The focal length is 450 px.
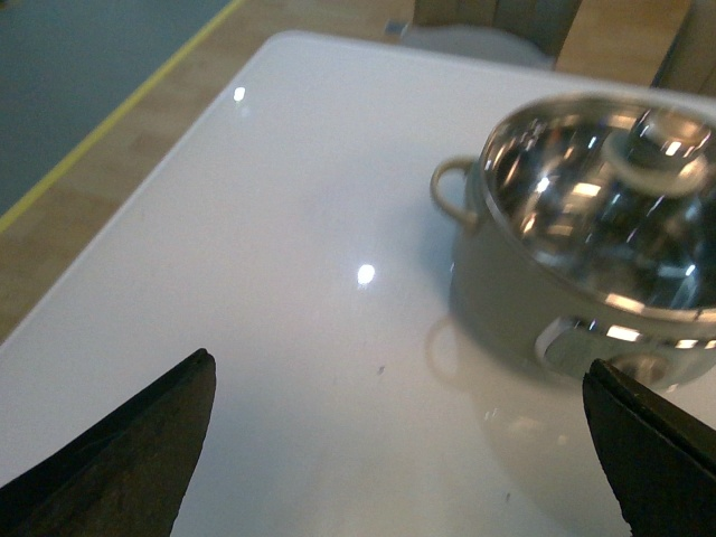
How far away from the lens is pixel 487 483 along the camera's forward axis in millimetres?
353

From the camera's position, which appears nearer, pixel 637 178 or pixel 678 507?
pixel 678 507

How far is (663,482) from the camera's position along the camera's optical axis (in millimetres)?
77

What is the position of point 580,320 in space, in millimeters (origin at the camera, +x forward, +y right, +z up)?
(293, 147, -30)

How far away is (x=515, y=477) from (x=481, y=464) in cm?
2.7

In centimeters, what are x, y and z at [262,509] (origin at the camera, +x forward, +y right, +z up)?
(34.2, -7.4, -18.1)

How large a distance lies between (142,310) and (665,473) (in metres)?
0.454

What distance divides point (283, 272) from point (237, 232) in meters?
0.080

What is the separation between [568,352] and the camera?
0.314m

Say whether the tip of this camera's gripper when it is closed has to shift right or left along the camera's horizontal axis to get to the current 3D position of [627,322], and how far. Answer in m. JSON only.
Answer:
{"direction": "right", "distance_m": 0.160}

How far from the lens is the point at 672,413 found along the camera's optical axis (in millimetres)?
80

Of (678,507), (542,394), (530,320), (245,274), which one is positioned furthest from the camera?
(245,274)

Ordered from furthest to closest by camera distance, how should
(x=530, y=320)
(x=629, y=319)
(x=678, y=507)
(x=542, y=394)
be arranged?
(x=542, y=394)
(x=530, y=320)
(x=629, y=319)
(x=678, y=507)

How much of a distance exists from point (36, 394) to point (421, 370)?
34.2cm

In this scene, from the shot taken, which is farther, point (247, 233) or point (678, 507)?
point (247, 233)

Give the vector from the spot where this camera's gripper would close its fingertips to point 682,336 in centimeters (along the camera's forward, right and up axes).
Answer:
(17.4, 19.4, -1.7)

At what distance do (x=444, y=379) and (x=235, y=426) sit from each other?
18.7 cm

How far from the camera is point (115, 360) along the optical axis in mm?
412

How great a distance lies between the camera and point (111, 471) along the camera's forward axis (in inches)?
2.55

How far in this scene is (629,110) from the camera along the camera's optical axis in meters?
0.396

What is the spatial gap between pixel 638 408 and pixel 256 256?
1.429 ft

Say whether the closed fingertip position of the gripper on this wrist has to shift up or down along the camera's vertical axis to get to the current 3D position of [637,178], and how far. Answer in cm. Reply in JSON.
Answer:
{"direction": "up", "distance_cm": 9.0}

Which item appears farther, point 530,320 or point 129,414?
point 530,320

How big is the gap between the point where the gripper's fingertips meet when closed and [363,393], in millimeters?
306

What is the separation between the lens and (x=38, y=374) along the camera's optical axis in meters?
0.401

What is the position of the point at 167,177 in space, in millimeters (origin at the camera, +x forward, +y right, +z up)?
(559, -239, 123)

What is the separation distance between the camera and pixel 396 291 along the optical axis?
18.07 inches
